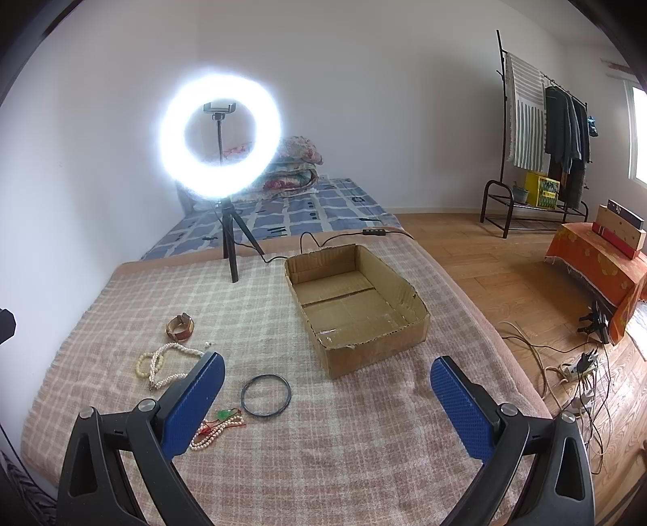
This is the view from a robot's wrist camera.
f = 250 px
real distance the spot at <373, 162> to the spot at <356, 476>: 184.3cm
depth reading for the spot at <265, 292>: 51.2cm
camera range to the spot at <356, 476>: 20.9cm
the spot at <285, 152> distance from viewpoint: 110.9cm
